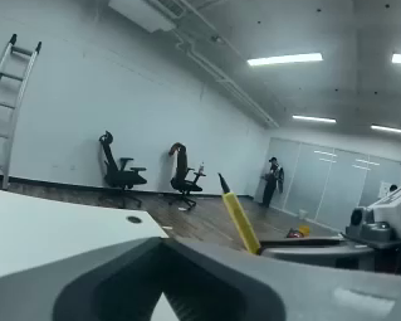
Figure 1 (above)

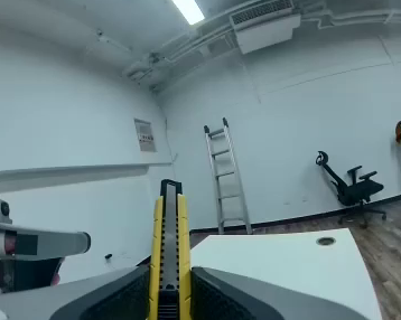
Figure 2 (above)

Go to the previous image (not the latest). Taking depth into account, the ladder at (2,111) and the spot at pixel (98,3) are 2.2 m apart.
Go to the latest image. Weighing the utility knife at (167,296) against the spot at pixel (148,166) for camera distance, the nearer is the utility knife at (167,296).
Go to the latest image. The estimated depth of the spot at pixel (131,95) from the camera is 2.9 m.
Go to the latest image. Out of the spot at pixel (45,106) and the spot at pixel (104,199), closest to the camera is the spot at pixel (45,106).
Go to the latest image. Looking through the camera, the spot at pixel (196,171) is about 3.3 m away.
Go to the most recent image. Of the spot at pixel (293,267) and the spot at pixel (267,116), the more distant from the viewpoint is the spot at pixel (267,116).
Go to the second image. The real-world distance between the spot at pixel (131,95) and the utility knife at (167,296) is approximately 3.3 m.
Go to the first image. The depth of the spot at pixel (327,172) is 4.9 m.
